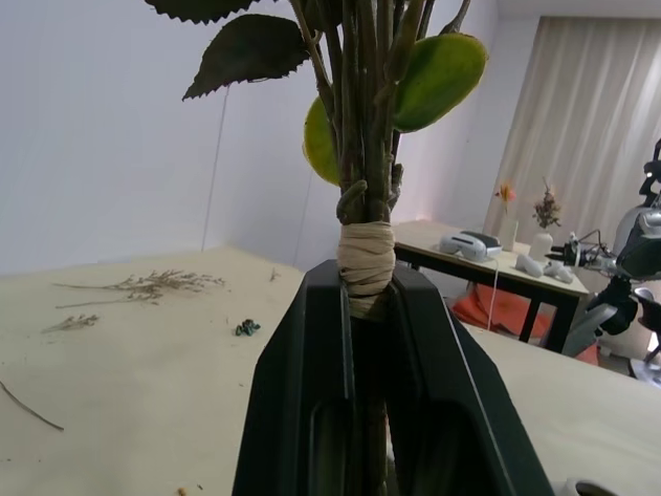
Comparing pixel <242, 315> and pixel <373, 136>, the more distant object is pixel <242, 315>.
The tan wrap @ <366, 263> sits 3.2 in from the camera.
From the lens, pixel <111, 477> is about 10.4 in away.
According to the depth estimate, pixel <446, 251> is 47.3 in from the camera.
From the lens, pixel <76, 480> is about 10.1 in away.
